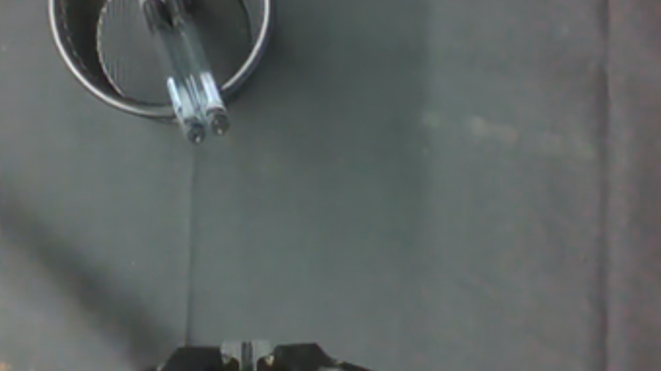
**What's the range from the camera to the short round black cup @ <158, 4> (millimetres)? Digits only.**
389

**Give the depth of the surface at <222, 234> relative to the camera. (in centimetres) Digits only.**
43.2

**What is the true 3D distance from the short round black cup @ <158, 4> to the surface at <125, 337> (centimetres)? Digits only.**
16.1

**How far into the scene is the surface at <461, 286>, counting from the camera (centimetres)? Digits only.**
44.5

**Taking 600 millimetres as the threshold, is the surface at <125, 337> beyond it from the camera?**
no

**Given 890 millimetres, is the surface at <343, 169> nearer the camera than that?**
yes

